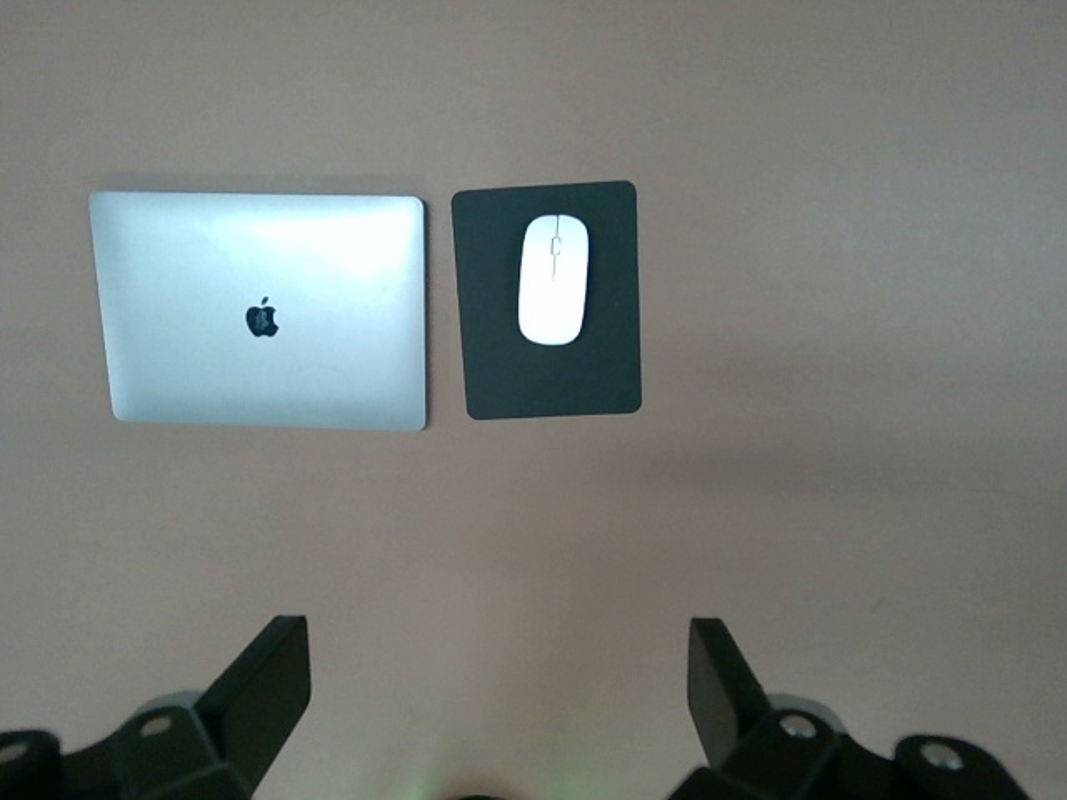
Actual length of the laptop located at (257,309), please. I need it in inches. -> around 12.0 inches
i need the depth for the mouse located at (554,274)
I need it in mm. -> around 570 millimeters
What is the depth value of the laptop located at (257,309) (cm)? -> around 59.3 centimeters
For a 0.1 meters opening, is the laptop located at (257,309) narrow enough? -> no
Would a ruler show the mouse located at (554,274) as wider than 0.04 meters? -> yes
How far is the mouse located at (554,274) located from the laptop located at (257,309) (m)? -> around 0.275 meters
